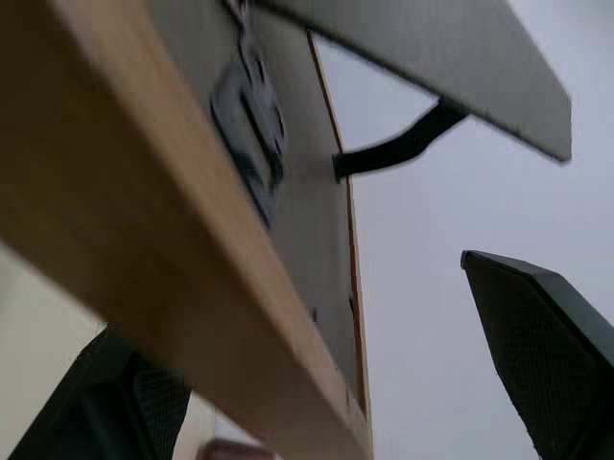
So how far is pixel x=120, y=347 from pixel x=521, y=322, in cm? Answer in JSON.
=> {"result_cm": 7.5}
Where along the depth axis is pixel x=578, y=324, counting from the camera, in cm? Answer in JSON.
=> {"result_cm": 6.3}
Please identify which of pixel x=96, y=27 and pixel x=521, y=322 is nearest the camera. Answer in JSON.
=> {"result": "pixel x=96, y=27"}
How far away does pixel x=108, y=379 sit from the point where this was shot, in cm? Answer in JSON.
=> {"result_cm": 5.6}
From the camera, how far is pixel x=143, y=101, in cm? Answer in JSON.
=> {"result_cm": 3.6}
